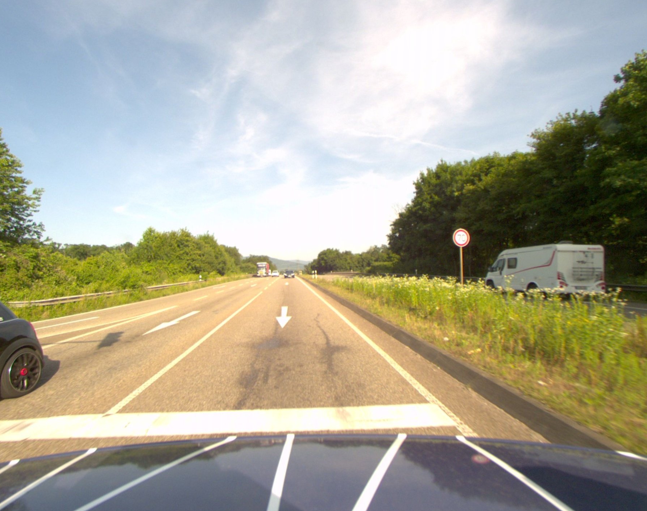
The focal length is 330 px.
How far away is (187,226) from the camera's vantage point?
46.1 metres

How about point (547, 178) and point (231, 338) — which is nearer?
point (231, 338)

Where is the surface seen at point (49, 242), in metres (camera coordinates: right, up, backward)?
(-17.92, 0.86, -19.76)

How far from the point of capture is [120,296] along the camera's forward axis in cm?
1802

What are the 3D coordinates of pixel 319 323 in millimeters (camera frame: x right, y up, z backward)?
(-200, -2073, -9980)

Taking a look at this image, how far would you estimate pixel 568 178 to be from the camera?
22.9 meters

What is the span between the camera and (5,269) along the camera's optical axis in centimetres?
1450

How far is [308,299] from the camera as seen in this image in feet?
59.2

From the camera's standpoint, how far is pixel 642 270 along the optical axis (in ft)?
74.8

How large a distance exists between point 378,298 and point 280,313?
4.29 metres

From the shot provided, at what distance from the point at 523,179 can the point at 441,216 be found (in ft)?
45.1

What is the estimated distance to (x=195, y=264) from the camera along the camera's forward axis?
44876 mm

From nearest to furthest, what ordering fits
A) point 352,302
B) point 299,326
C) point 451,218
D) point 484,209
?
point 299,326 < point 352,302 < point 484,209 < point 451,218

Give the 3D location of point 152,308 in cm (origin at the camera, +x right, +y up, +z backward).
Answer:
(-900, -277, -1630)

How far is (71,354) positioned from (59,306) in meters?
9.48

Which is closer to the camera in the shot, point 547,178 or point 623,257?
point 623,257

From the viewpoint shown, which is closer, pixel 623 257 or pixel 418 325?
pixel 418 325

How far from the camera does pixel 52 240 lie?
65.3 feet

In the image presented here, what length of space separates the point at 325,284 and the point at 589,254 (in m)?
17.4

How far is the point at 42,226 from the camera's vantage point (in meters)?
19.6

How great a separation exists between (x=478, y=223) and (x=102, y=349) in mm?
30671

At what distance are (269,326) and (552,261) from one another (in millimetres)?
13732

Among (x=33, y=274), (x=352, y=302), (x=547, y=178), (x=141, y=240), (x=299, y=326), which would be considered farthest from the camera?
(x=141, y=240)
